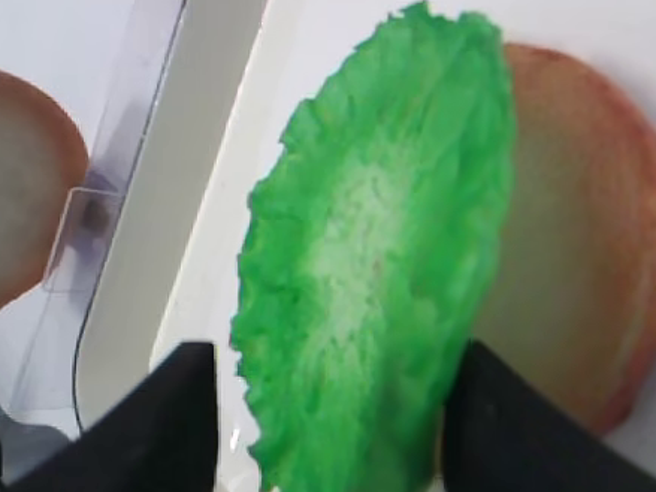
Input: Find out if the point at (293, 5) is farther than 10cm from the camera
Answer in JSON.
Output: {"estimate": true}
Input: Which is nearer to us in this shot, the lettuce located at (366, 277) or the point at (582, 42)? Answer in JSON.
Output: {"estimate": "lettuce located at (366, 277)"}
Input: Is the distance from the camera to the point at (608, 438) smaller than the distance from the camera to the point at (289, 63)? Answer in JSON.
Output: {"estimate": true}
